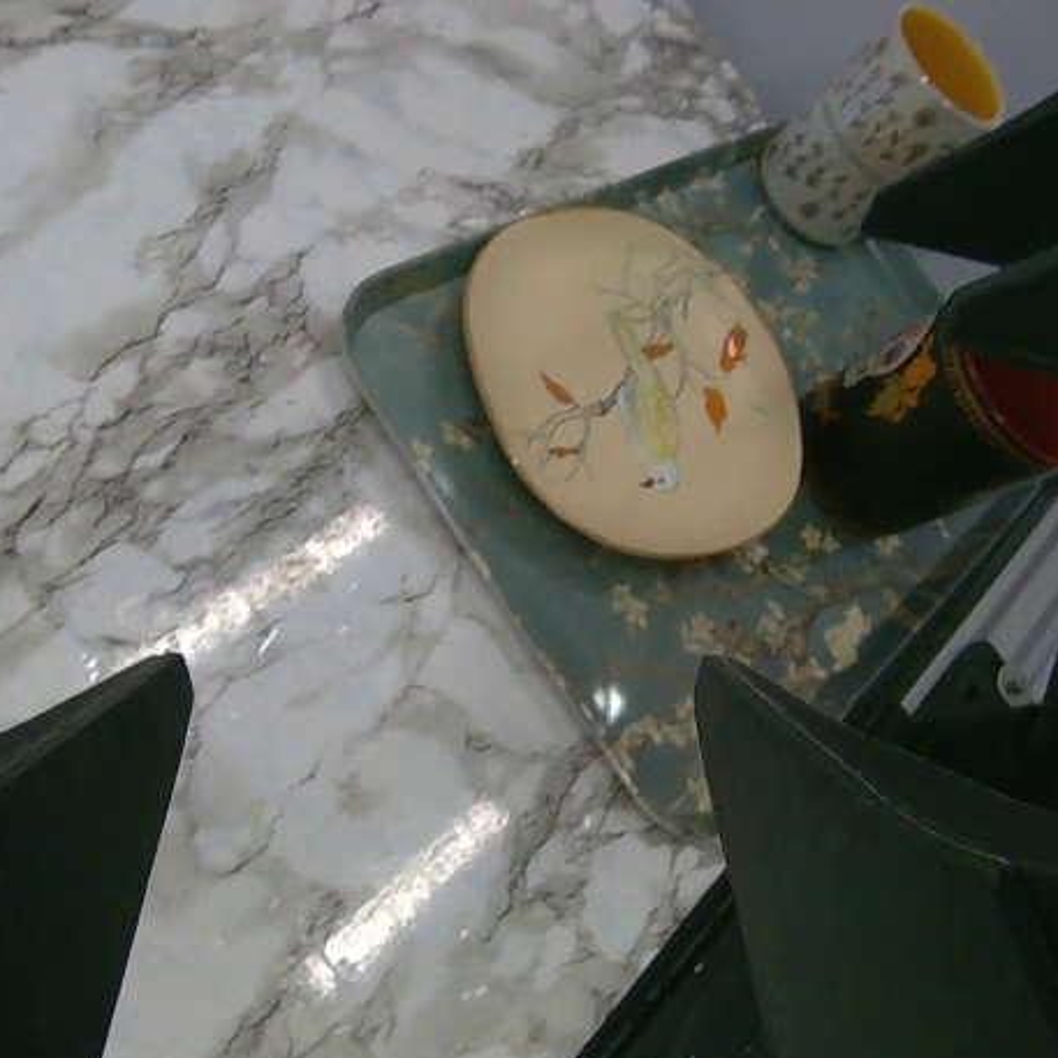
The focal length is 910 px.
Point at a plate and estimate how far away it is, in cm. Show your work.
Position in the image: (628, 369)
Opposite edges: (567, 210), (699, 553)
Apparent span = √((699 - 567)² + (553 - 210)²) = 368 px
True span ≈ 19.4 cm
Depth = focal length × true span / apparent span = 910 × 19.4 / 368 = 48.0 cm
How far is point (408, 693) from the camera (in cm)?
38.4
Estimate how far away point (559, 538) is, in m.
0.438
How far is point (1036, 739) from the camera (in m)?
0.410
